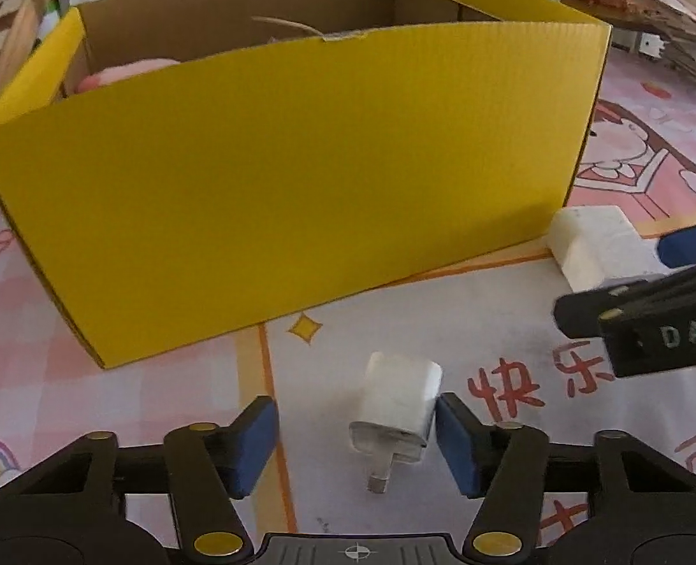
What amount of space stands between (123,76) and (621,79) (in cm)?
47.1

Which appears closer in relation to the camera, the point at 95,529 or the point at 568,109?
the point at 95,529

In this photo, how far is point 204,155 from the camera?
0.445ft

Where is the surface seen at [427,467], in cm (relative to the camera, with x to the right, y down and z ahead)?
(2.8, 6.5, 15.6)

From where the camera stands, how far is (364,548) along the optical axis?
60mm

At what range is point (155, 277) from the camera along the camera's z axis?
162 millimetres

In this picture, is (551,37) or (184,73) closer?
(184,73)

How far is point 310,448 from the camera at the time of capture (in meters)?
0.16

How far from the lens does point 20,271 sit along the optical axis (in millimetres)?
232

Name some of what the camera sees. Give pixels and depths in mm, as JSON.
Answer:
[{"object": "small white plastic plug charger", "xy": [398, 411], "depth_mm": 143}]

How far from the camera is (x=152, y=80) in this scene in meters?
0.11

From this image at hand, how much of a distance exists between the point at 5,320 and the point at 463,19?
1.009ft

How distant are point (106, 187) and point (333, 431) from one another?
0.11 metres

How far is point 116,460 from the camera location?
0.08 metres

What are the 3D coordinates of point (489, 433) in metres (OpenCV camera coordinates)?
(0.033, 0.036, 0.105)

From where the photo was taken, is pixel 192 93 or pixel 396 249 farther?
pixel 396 249

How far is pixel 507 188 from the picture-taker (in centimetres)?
19.2

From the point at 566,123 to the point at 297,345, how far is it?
0.15 meters
